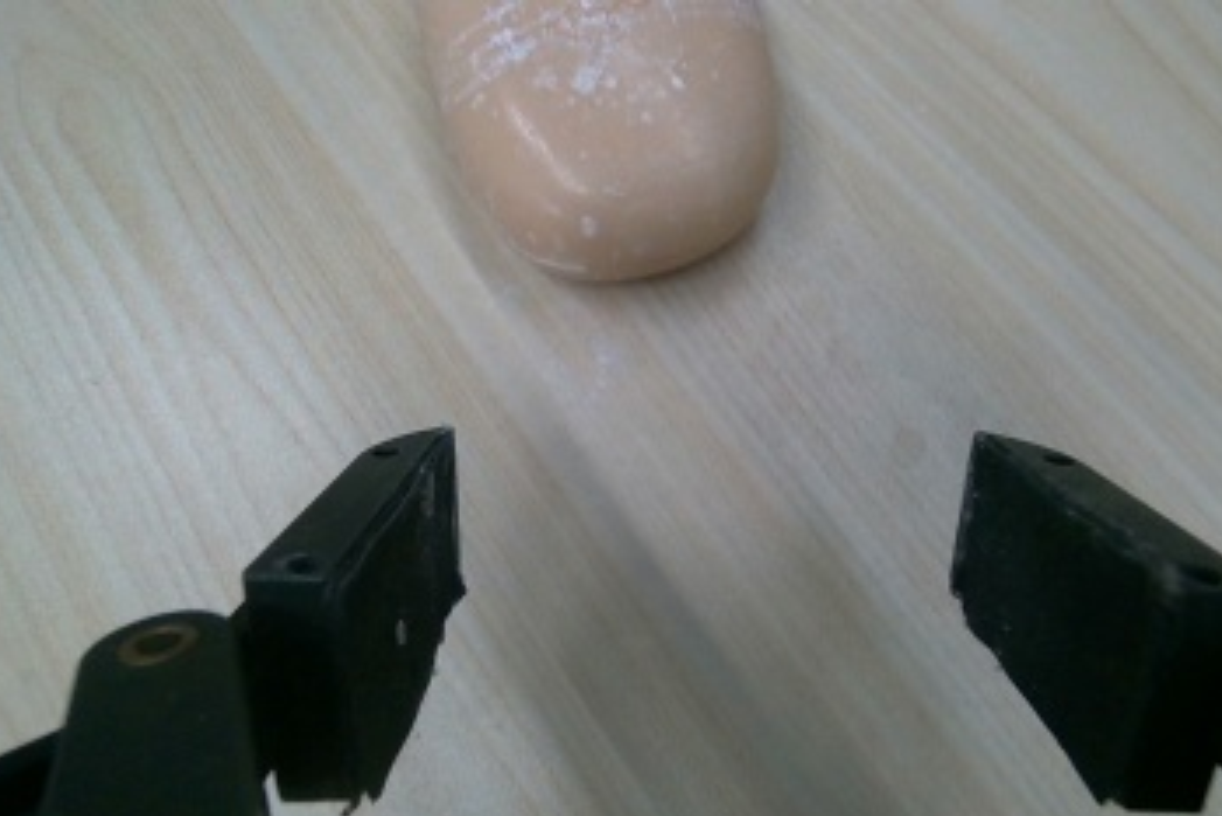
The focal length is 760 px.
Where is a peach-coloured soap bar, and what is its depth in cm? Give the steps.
Position in the image: (603, 96)
Edges: (449, 140), (775, 140)
Span in the image = 775 - 449 = 326 px
Real span: about 5.4 cm
Depth = focal length * real span / span in the image = 760 * 5.4 / 326 = 12.6 cm
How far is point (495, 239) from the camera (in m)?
0.143
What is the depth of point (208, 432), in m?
0.136
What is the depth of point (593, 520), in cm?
13.2
